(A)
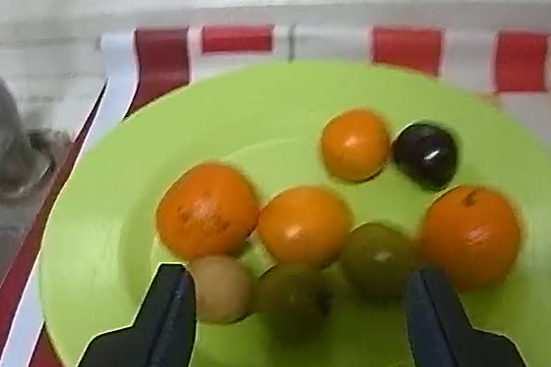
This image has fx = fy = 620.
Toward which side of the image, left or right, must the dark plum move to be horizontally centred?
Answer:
left
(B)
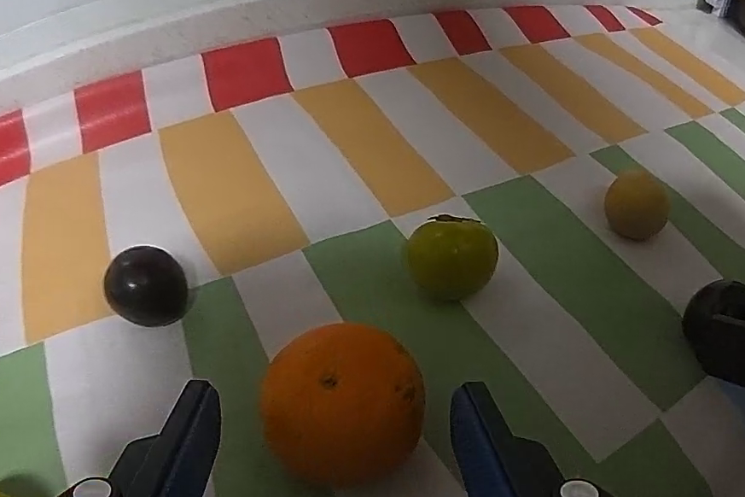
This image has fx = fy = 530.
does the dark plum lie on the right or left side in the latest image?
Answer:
left
